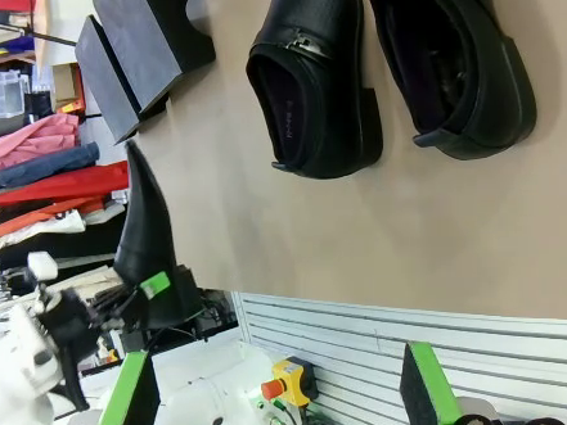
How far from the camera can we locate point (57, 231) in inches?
74.02

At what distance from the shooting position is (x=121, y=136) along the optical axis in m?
0.956

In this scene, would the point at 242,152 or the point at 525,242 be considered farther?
the point at 242,152

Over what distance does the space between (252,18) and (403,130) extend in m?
0.275

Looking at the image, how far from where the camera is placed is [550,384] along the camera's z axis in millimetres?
457

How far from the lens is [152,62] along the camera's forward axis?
27.28 inches

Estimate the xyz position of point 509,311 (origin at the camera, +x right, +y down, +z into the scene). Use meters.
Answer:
(0.187, 0.081, 0.350)

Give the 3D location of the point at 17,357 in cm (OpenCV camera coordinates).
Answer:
(-31.7, 17.2, 47.8)

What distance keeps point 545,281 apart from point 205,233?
0.628 m

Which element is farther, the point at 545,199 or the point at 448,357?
the point at 448,357

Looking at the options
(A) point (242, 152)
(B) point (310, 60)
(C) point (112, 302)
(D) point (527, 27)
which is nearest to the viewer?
(D) point (527, 27)

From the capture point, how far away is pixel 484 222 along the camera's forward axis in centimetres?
35.7

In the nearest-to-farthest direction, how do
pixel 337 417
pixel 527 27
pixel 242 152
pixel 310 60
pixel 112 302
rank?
1. pixel 527 27
2. pixel 310 60
3. pixel 112 302
4. pixel 242 152
5. pixel 337 417

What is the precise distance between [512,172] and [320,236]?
26.7cm

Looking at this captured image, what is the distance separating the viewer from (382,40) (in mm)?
300

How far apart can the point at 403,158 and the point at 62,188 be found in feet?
6.021

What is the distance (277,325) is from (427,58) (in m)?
0.772

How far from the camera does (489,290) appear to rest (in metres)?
0.365

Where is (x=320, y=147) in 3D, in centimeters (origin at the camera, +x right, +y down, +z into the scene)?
(3.2, -5.5, 39.2)

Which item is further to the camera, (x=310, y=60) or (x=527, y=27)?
(x=310, y=60)

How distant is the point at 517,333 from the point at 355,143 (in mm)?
302

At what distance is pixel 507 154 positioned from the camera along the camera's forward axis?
1.067 feet

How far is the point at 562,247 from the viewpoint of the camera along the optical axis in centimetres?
30.0
